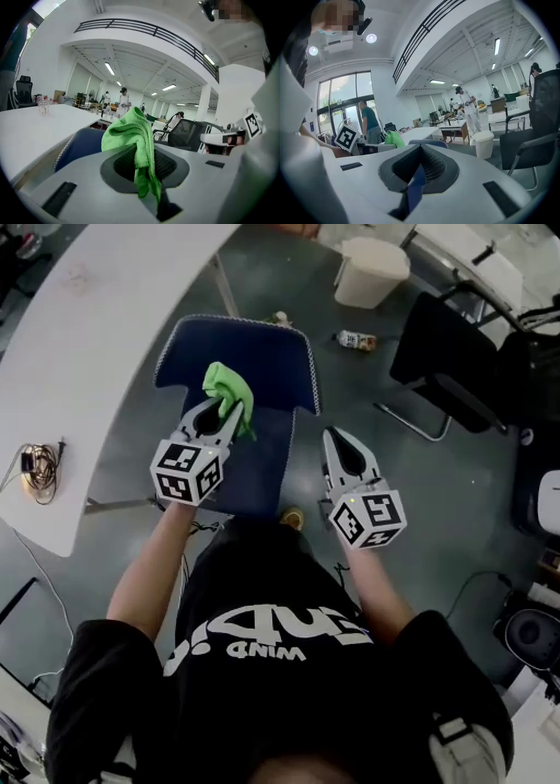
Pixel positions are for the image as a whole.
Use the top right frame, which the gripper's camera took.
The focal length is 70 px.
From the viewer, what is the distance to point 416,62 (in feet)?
5.710

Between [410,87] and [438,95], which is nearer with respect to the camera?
[410,87]

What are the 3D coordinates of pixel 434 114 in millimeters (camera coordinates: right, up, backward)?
(935, -187, -4382)

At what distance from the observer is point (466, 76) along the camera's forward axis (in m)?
3.980

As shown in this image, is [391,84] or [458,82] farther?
[458,82]

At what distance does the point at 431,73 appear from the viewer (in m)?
2.698

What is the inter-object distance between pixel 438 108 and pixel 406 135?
15.111ft

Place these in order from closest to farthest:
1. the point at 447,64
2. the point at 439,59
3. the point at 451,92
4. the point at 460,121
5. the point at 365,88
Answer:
1. the point at 460,121
2. the point at 439,59
3. the point at 447,64
4. the point at 365,88
5. the point at 451,92

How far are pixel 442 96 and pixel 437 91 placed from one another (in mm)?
683

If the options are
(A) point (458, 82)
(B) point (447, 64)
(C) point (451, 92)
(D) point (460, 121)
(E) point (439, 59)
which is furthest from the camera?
(C) point (451, 92)

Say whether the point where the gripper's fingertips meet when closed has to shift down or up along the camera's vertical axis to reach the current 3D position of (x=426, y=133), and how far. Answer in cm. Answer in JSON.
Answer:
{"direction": "down", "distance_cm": 22.0}

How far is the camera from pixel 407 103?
13.191ft

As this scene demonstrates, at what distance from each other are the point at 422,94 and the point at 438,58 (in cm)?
294.3

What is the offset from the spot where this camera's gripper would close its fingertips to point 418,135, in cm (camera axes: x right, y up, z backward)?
(-2.7, -25.0, -69.2)

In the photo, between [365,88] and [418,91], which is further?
[418,91]

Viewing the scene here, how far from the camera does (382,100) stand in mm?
3254

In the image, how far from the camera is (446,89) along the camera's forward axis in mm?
5991

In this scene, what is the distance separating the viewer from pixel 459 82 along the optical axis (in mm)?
4631

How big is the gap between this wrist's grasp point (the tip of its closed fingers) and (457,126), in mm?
1508

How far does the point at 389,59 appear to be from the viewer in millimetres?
3278

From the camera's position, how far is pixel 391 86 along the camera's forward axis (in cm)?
358.7

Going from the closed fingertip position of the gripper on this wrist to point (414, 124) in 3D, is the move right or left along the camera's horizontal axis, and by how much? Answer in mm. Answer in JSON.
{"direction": "left", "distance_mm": 369}

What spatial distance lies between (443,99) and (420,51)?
4740 millimetres

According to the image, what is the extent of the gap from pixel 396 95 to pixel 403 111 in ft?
3.443

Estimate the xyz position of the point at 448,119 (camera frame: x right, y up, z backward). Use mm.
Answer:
(667, -182, -1509)

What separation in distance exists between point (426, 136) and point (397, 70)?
3.707 metres

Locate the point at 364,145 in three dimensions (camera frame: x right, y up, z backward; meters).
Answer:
(-0.168, -0.101, -0.150)
